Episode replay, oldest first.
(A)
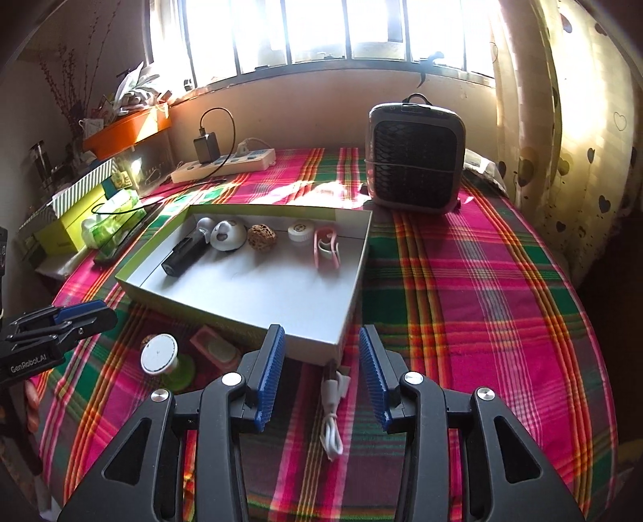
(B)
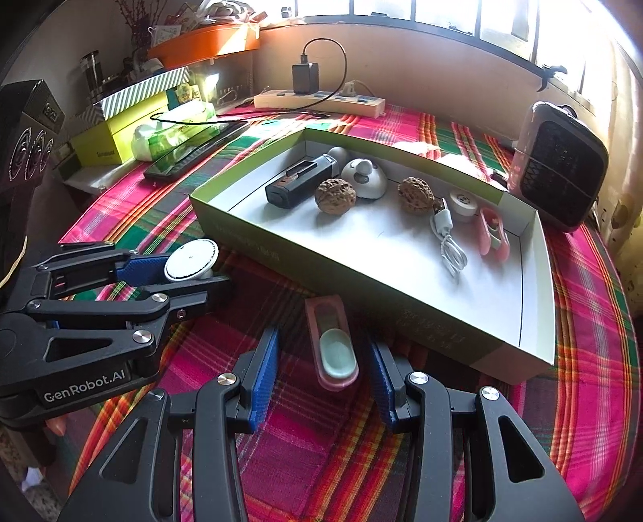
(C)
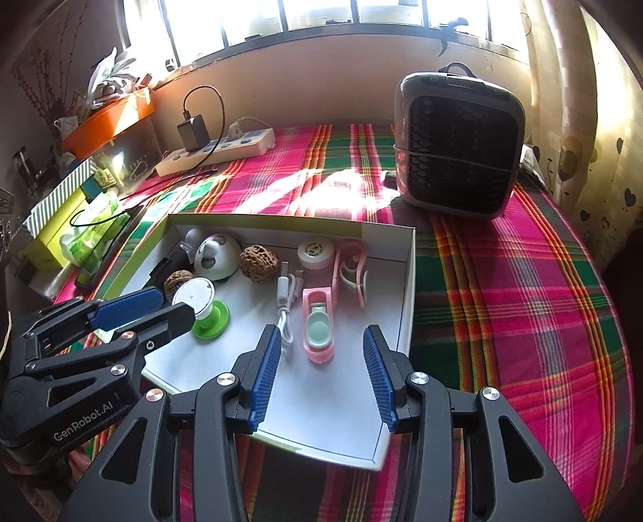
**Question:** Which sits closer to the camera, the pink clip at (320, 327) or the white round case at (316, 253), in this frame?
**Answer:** pink clip

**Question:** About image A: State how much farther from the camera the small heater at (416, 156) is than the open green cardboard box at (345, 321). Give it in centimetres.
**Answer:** 8.7

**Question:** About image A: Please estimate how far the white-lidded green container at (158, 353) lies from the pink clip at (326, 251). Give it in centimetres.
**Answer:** 16.5

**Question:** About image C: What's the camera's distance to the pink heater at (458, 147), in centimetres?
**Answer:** 15.7

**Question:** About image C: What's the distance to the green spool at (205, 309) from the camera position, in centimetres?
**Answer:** 14.3

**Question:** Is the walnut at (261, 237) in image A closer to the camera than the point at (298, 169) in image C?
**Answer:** Yes

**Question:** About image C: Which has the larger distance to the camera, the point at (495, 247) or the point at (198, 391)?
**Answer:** point at (495, 247)

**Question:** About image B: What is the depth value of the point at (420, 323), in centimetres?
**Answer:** 10.7

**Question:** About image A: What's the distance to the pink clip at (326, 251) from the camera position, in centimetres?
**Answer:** 22.5

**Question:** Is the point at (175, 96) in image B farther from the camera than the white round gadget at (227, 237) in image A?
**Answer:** Yes

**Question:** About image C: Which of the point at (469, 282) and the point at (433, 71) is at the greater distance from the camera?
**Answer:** point at (433, 71)

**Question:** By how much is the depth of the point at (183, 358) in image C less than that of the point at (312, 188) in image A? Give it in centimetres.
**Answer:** 20.5

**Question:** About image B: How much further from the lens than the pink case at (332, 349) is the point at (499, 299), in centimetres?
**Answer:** 3.4

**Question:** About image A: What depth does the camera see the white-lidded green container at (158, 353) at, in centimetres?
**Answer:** 13.8

